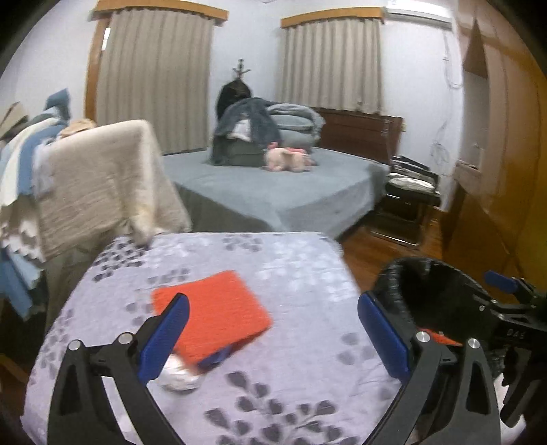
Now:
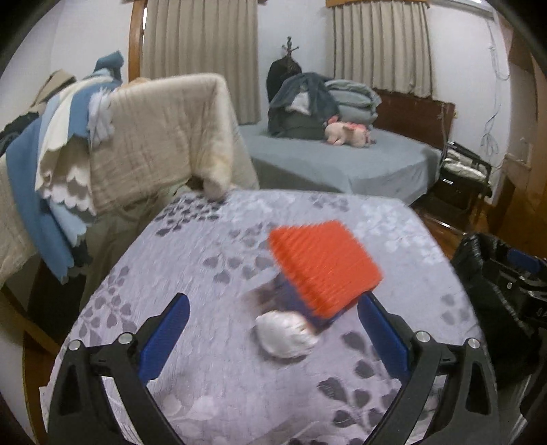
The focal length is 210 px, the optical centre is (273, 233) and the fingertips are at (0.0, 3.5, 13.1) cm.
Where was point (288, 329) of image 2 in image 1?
[168, 369]
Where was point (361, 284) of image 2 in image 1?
[246, 331]
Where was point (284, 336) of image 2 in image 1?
[166, 374]
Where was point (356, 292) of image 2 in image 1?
[239, 338]
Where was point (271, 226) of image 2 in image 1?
[183, 272]
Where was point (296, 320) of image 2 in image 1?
[175, 362]
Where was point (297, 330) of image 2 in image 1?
[175, 370]
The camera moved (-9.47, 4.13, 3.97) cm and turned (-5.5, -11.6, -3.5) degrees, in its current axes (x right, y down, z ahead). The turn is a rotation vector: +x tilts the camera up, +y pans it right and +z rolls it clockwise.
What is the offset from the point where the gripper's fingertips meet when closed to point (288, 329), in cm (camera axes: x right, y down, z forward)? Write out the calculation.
Match in image 1: (168, 369)
Lens distortion: too large to triangulate
Estimated depth ≈ 16.7 cm
Right of the camera ≈ 1.3 cm
Down from the camera ≈ 8.3 cm
From the fingertips = (right, down, depth) - fingertips = (1.3, 8.3, 16.7) - (0.0, 3.5, 13.1) = (1.3, 4.8, 3.6) cm
Is that point where the fingertips would close? no
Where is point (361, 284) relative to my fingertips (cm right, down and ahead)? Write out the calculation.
Match in image 1: (246, 331)
Lens distortion: too large to triangulate
Estimated depth ≈ 20.0 cm
Right of the camera ≈ 9.1 cm
Down from the camera ≈ 5.3 cm
From the fingertips = (right, down, depth) - fingertips = (9.1, 5.3, 20.0) - (0.0, 3.5, 13.1) = (9.1, 1.8, 6.9) cm
Is that point where the fingertips would close? no
